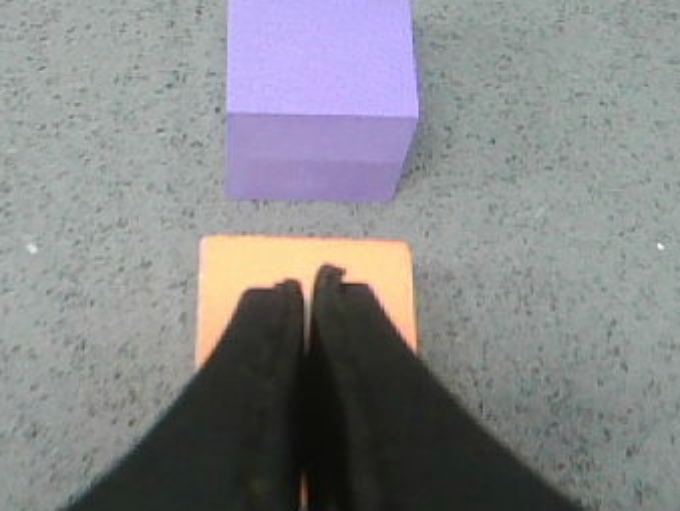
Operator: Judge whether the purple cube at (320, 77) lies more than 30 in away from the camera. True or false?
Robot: False
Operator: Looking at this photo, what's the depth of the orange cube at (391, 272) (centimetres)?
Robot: About 27.9 cm from the camera.
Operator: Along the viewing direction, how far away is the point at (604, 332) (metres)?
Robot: Maybe 0.347 m.
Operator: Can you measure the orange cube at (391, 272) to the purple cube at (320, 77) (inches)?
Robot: Best guess: 2.7 in.
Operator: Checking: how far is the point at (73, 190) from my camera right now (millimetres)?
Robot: 348 mm or so.
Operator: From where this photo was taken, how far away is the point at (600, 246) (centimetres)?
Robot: 36.0 cm from the camera.
